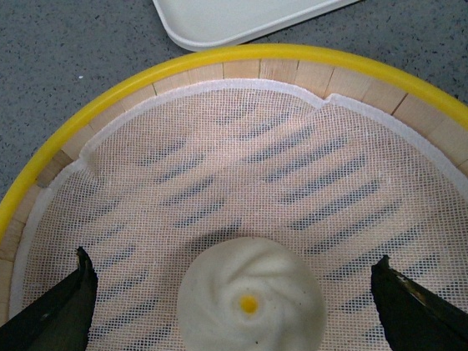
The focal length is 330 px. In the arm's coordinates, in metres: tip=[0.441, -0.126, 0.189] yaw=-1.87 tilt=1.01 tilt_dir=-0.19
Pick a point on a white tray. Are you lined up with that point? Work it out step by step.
White tray: pixel (198, 25)
Spot straight below the gripper: (233, 289)
Error right in the image ≈ -0.021 m
Error up in the image ≈ 0.197 m
Image right, in the arm's axes = (cos(yaw), sin(yaw)) = (cos(-1.87), sin(-1.87)) = (-0.295, -0.956)
Image up, in the arm's axes = (-sin(yaw), cos(yaw)) = (0.956, -0.295)
Move = error right * image right + error up * image up = -0.021 * (-0.295, -0.956) + 0.197 * (0.956, -0.295) = (0.195, -0.038) m
Goal = tip + move = (0.441, -0.126) + (0.195, -0.038) = (0.636, -0.164) m
Distance to move = sqrt(0.195^2 + (-0.038)^2) = 0.199 m
Lined up (within 0.02 m)? 0.199 >= 0.02, so no
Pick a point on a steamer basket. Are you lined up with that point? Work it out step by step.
Steamer basket: pixel (324, 71)
Spot straight below the gripper: (233, 289)
Error right in the image ≈ 0.045 m
Error up in the image ≈ 0.096 m
Image right, in the arm's axes = (cos(yaw), sin(yaw)) = (cos(-1.87), sin(-1.87)) = (-0.295, -0.956)
Image up, in the arm's axes = (-sin(yaw), cos(yaw)) = (0.956, -0.295)
Move = error right * image right + error up * image up = 0.045 * (-0.295, -0.956) + 0.096 * (0.956, -0.295) = (0.079, -0.071) m
Goal = tip + move = (0.441, -0.126) + (0.079, -0.071) = (0.520, -0.197) m
Distance to move = sqrt(0.079^2 + (-0.071)^2) = 0.106 m
Lined up (within 0.02 m)? 0.106 >= 0.02, so no
